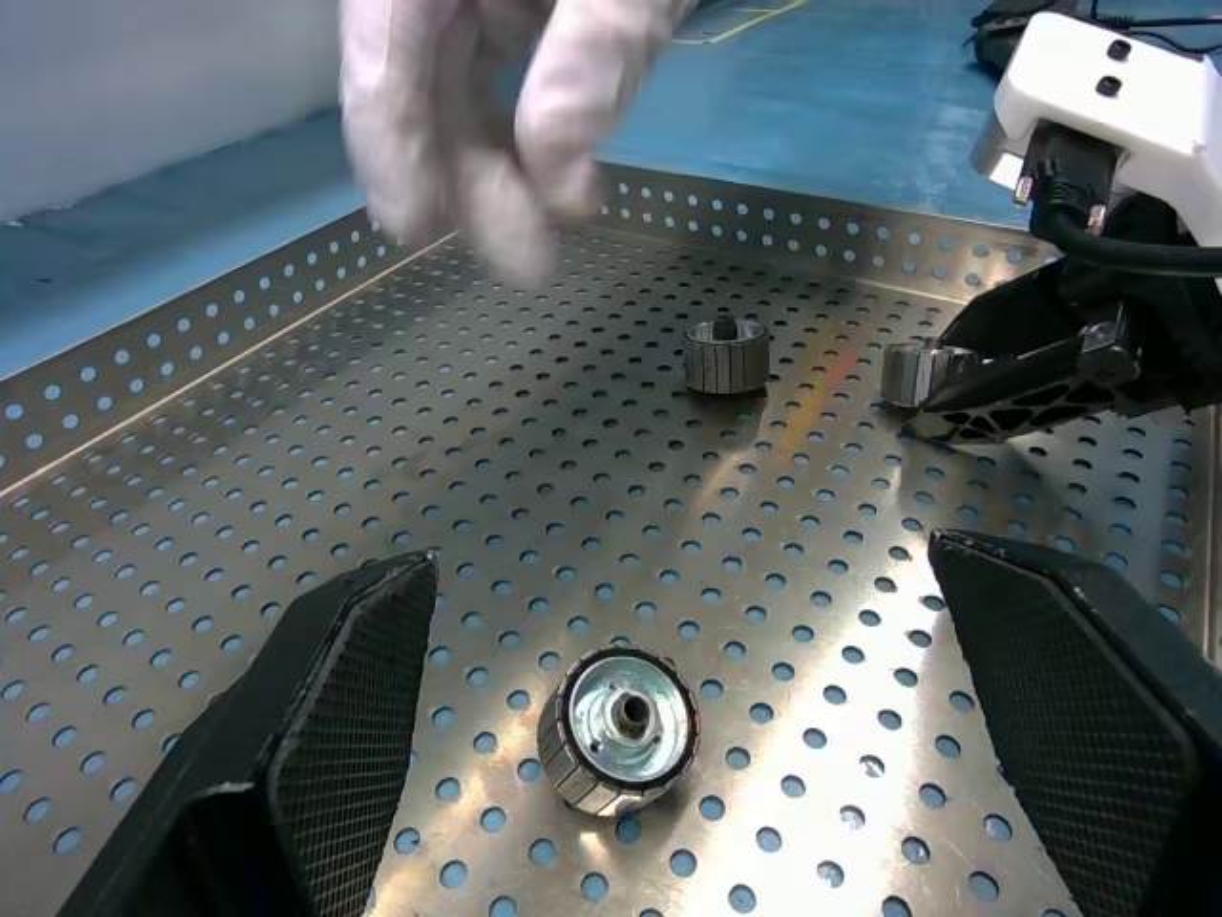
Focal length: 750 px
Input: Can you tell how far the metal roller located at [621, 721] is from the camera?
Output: Approximately 185 millimeters.
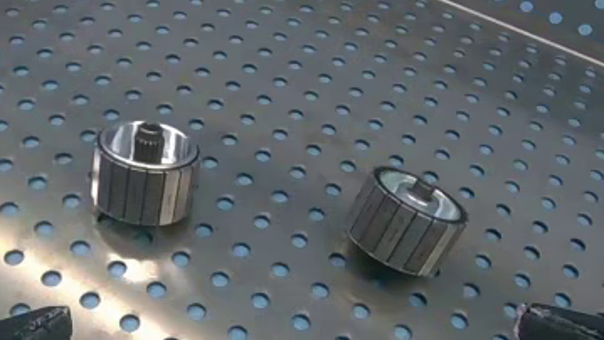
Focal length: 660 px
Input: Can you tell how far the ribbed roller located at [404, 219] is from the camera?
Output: Approximately 243 millimeters.
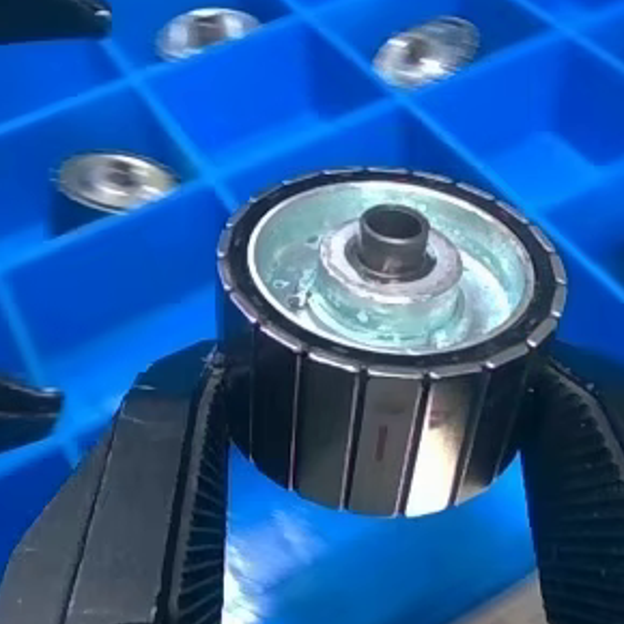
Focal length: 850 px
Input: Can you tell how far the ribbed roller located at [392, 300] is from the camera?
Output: Approximately 85 millimeters.
